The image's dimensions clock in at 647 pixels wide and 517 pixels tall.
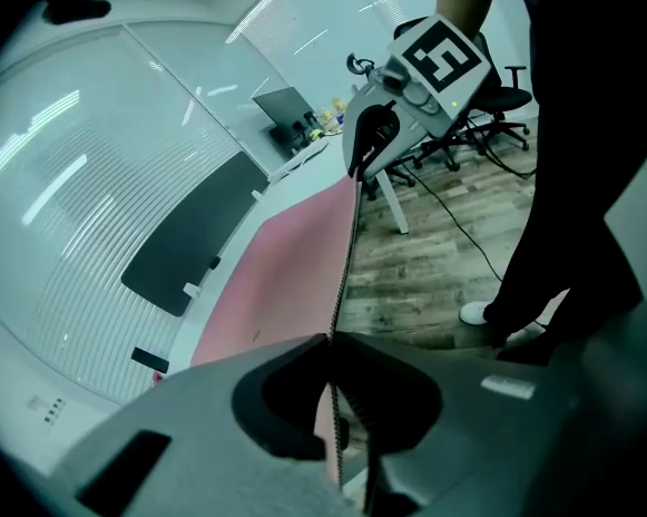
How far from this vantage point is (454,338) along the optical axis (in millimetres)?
628

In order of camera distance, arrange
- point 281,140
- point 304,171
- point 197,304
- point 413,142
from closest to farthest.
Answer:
point 413,142 → point 197,304 → point 304,171 → point 281,140

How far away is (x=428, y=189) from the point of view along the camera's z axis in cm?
117.6

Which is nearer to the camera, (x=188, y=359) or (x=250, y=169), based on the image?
(x=188, y=359)

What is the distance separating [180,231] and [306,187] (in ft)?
1.536

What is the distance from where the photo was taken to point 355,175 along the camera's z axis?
0.205 meters

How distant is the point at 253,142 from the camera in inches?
33.04

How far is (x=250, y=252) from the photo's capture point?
40.1 centimetres

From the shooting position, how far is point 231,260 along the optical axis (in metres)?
0.498

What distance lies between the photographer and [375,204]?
4.930ft

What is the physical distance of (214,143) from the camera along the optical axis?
0.642 m

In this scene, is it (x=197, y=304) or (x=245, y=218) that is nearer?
(x=197, y=304)

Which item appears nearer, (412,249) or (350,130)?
(350,130)

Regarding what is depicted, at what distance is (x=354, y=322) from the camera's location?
3.226 feet

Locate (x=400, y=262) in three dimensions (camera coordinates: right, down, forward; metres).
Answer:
(0.498, 0.027, 1.036)

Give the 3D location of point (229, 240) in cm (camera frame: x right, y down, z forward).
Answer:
(-38.9, -7.5, 64.5)

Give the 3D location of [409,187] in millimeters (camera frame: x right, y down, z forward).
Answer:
(784, -644, 1366)

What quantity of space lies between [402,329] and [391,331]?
61mm

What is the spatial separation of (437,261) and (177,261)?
1.245 m

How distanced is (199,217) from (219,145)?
434mm

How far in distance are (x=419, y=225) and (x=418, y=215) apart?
10.4 cm

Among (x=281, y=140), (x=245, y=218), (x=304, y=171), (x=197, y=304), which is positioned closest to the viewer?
(x=197, y=304)

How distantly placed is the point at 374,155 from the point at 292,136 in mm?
1004
